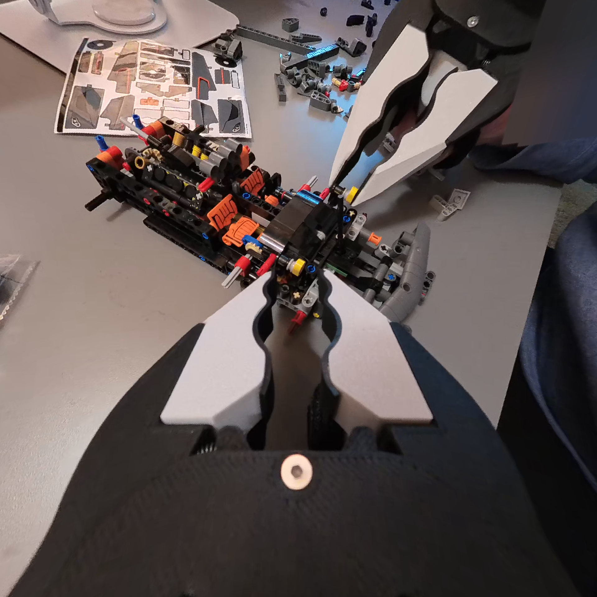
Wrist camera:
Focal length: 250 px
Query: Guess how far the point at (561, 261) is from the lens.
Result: 0.260 meters.
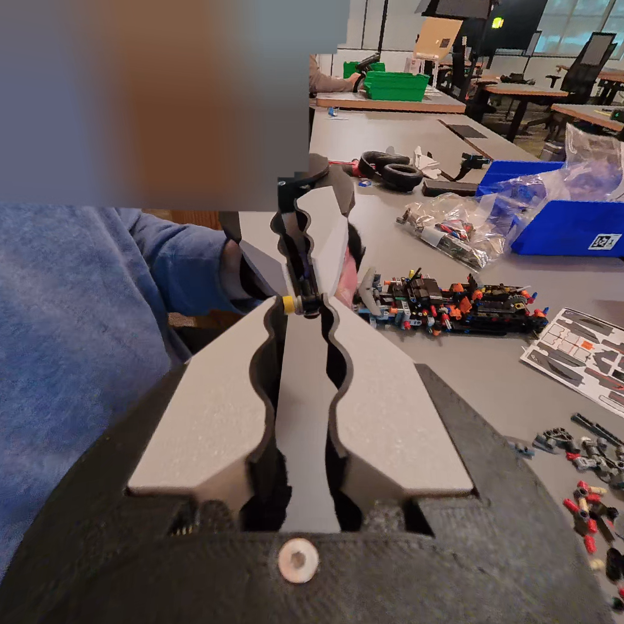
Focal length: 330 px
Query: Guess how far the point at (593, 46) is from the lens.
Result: 4.304 meters.
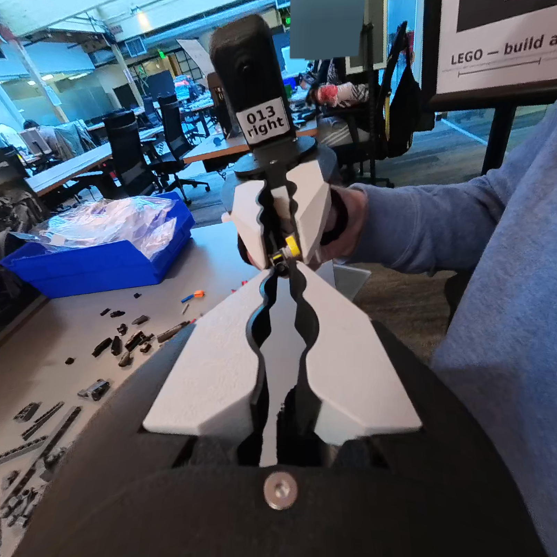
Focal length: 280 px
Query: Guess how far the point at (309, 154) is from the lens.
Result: 0.225 meters.
